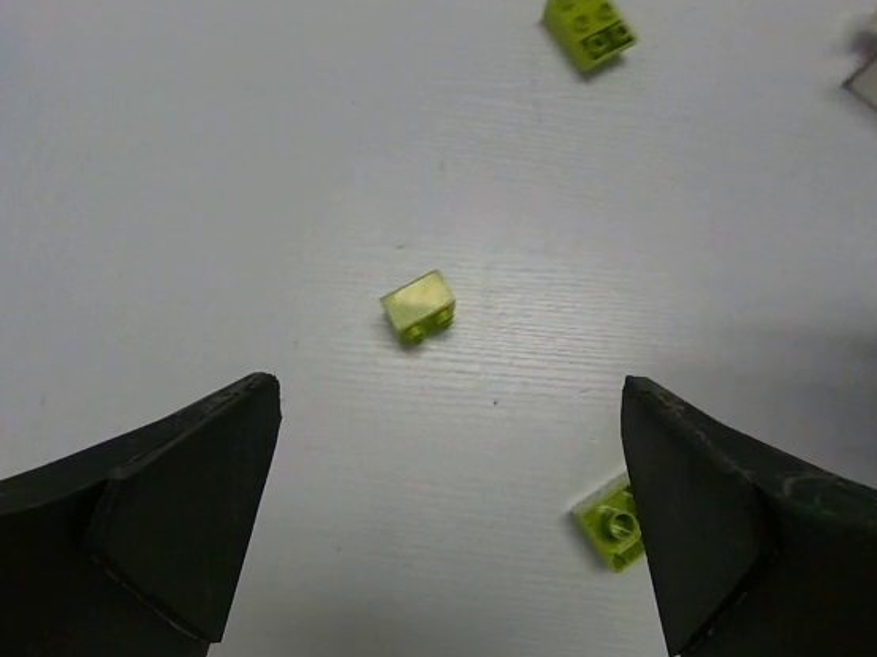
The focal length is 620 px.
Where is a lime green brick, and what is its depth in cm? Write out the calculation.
Location: (584, 21)
Opposite edges: (559, 43), (614, 5)
Size in the image = √((614 − 559)² + (43 − 5)²) = 67 px
Physical size ≈ 3.6 cm
Distance = focal length × physical size ÷ size in the image = 620 × 3.6 ÷ 67 = 33.3 cm
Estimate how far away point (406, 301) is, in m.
0.297
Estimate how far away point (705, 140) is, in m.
0.358
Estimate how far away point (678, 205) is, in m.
0.349
